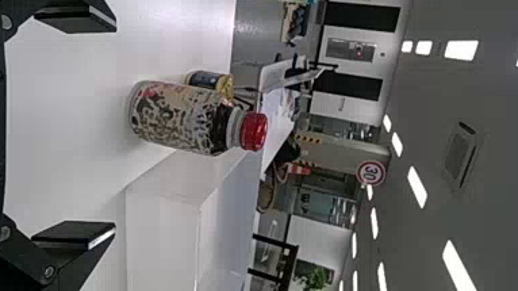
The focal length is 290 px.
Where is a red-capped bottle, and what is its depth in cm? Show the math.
Position in the image: (184, 118)
Opposite edges: (130, 107), (265, 134)
Size in the image = √((265 − 130)² + (134 − 107)²) = 138 px
Real size ≈ 13.2 cm
Depth = focal length × real size ÷ size in the image = 290 × 13.2 ÷ 138 = 27.7 cm
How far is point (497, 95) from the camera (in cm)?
336.5
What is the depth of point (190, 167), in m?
0.34
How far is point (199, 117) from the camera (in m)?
0.27
